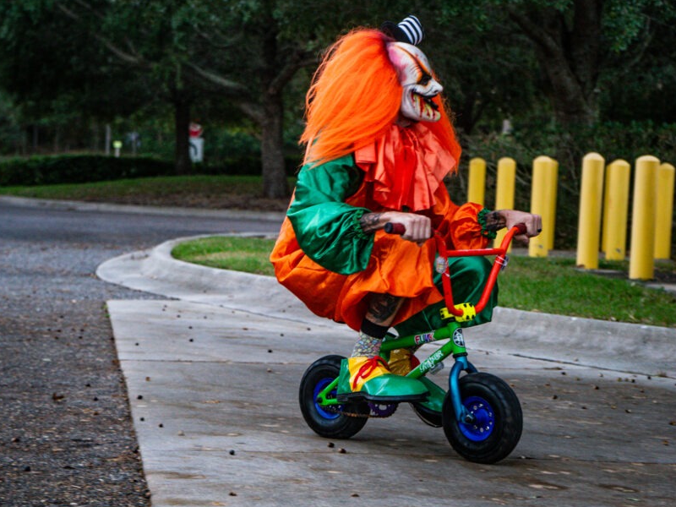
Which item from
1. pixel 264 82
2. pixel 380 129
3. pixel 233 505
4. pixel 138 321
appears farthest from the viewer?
pixel 264 82

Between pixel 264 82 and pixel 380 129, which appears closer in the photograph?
pixel 380 129

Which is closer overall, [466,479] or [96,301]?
[466,479]

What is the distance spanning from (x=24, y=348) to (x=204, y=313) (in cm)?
226

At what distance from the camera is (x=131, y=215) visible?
22693 mm

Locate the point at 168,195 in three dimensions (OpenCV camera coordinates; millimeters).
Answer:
(-4287, -1465, 27467)

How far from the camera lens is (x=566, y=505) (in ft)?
12.2

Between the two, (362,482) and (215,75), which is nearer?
(362,482)

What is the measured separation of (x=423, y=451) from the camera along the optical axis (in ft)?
14.8

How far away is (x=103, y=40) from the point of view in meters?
26.6

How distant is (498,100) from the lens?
2991 centimetres

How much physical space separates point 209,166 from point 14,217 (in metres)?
18.2

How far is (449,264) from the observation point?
14.5 feet

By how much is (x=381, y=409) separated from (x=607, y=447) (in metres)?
1.06

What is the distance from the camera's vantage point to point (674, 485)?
4092 mm

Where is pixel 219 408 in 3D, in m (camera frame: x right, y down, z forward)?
(-0.56, 0.74, 5.16)

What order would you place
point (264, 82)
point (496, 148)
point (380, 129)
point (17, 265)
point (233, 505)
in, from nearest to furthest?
point (233, 505) → point (380, 129) → point (17, 265) → point (496, 148) → point (264, 82)

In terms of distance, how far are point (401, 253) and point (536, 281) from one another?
18.2 ft

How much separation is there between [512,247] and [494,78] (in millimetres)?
12633

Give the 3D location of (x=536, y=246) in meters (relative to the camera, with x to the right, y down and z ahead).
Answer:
(2.27, -0.08, 12.38)

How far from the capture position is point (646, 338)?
716 cm

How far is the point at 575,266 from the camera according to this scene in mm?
11160

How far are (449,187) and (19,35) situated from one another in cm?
1529
